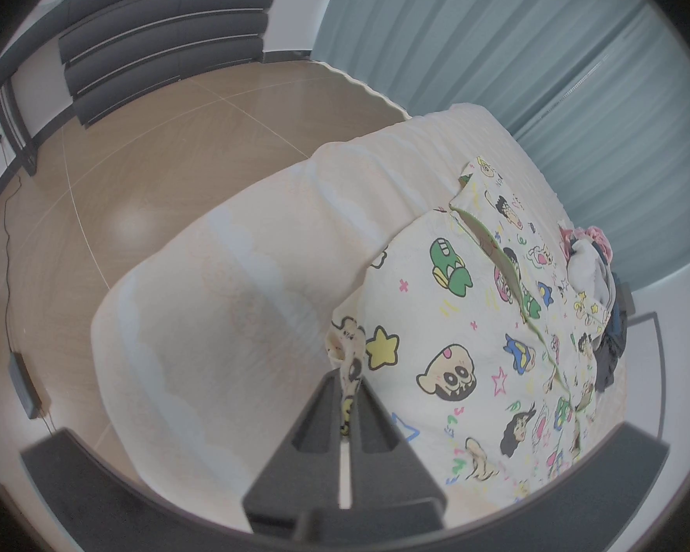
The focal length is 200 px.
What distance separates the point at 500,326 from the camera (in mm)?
144

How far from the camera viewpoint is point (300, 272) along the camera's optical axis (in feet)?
0.356

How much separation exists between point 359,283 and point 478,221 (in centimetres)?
15.5

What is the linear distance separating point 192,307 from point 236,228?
5.3 centimetres

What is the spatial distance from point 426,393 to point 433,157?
10.32 inches

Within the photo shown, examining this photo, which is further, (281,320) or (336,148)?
(336,148)

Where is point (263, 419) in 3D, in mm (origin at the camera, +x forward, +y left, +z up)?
(75, 36, -64)

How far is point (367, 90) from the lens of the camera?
3.843 feet

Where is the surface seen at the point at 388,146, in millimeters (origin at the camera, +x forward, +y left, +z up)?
(201, -49, 146)

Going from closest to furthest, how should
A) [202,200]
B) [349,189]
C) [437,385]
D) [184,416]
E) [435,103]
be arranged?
1. [184,416]
2. [437,385]
3. [349,189]
4. [202,200]
5. [435,103]

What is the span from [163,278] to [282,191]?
0.310 feet

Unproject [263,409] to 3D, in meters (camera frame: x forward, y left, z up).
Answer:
(0.077, 0.036, -0.059)

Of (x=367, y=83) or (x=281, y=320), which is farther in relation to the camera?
(x=367, y=83)

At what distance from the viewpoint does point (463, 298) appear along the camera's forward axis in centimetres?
12.9

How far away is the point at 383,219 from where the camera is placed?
144mm

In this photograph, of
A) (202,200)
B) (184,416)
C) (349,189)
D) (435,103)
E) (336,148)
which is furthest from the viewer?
(435,103)

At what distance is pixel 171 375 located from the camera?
0.070 m

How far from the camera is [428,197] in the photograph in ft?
0.587

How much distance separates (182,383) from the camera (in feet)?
0.232

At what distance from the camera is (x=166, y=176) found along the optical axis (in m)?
0.491

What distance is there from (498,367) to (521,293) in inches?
4.13

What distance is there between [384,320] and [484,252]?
0.152m
